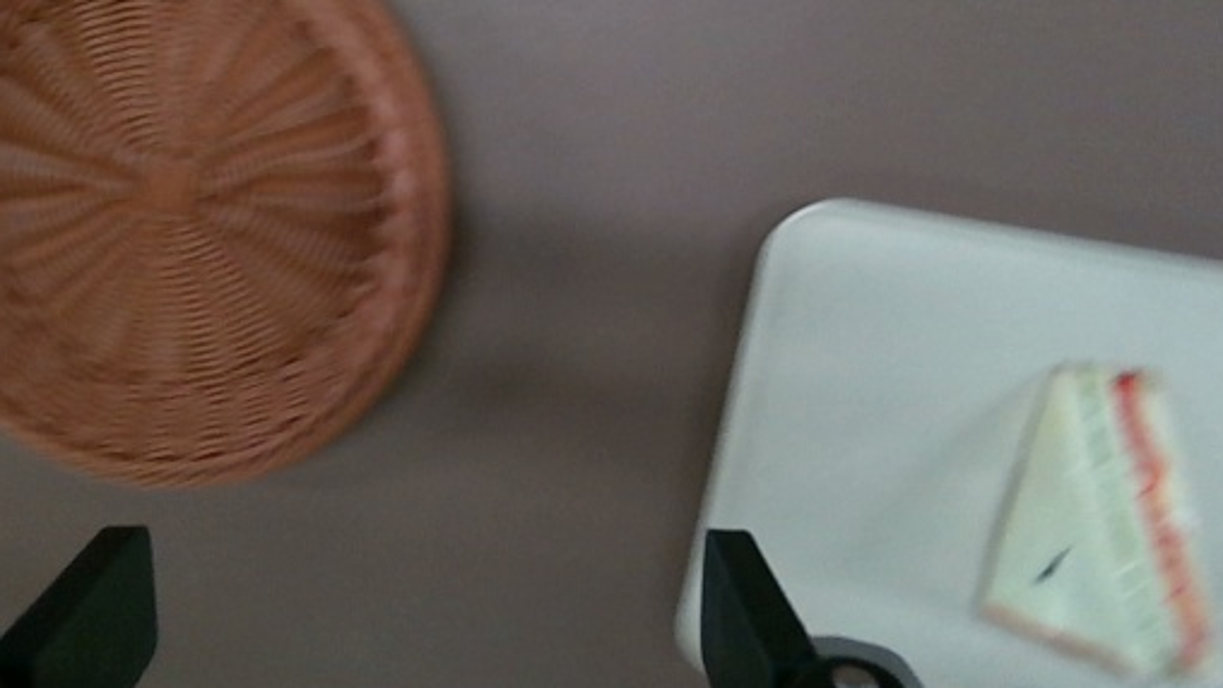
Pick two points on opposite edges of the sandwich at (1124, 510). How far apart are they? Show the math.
Real span ≈ 14.3 cm
Edge pixels: (1084, 655), (1159, 389)
Span in the image = √((1159 − 1084)² + (655 − 389)²) = 276 px
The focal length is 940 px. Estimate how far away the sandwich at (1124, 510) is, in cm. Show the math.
Distance from the camera = focal length × real span ÷ span in the image = 940 × 14.3 ÷ 276 = 48.7 cm
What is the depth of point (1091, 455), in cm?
46.5
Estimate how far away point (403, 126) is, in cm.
43.0
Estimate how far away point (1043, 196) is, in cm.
45.8
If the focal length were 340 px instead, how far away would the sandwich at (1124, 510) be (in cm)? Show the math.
Distance from the camera = focal length × real span ÷ span in the image = 340 × 14.3 ÷ 276 = 17.6 cm
